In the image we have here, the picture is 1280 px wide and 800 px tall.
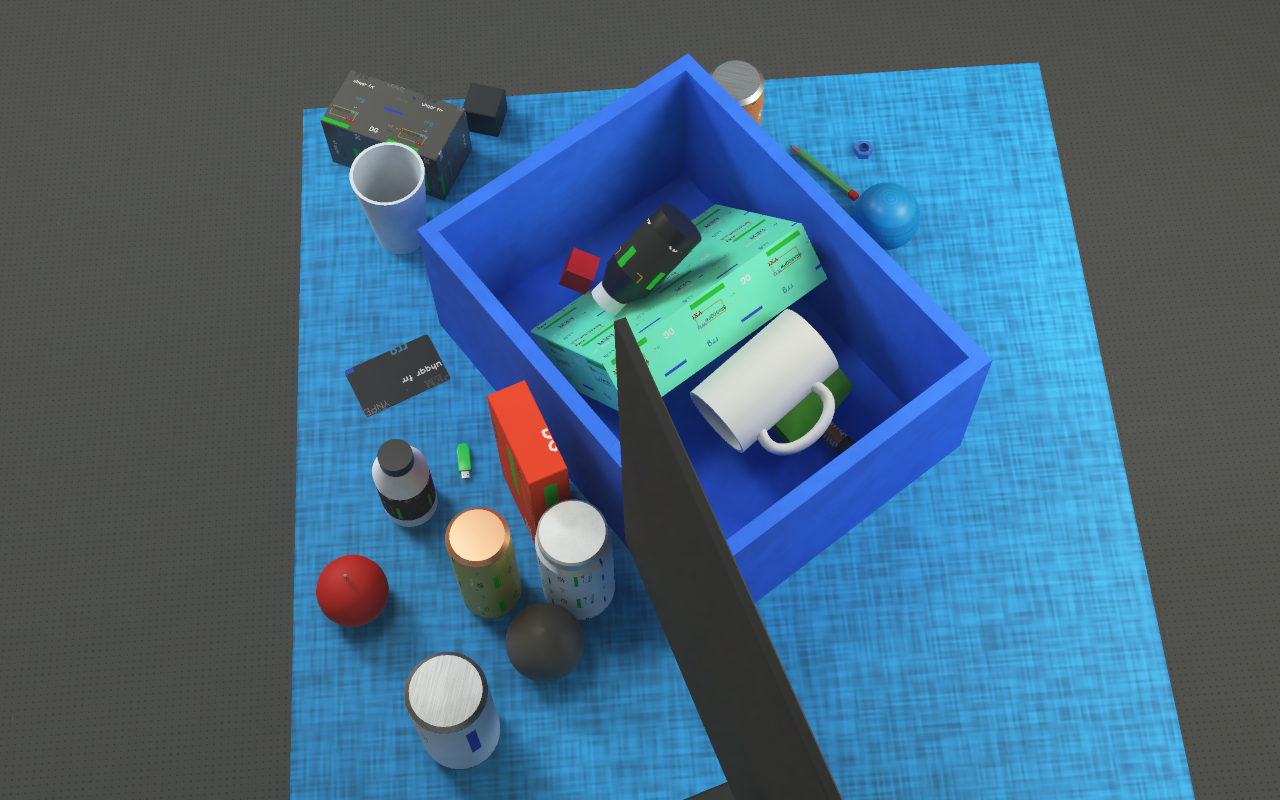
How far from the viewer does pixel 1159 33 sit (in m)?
2.661

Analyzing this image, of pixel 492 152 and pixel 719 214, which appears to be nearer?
pixel 719 214

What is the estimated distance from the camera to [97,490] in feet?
7.683

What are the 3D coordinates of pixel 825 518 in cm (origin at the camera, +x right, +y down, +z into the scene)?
(15.6, 10.0, 144.4)

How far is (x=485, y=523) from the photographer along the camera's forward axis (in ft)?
4.576

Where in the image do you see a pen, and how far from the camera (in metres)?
(826, 173), 1.689 metres

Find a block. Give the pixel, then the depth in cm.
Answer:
[579,271], 156.4 cm

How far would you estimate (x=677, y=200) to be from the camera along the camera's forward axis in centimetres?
168.3

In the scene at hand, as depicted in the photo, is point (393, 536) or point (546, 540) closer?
point (546, 540)

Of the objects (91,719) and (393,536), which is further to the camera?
(91,719)

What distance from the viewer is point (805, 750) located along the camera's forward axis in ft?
3.120

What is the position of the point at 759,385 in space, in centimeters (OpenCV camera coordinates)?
(10.1, -1.2, 144.3)

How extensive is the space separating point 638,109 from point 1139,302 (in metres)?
1.163

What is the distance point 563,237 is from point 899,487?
1.299ft

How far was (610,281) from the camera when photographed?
148.4 cm

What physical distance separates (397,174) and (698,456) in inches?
15.55

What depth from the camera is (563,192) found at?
5.140 ft

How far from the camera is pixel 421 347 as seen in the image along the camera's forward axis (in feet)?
5.305

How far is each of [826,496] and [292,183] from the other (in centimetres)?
140.2
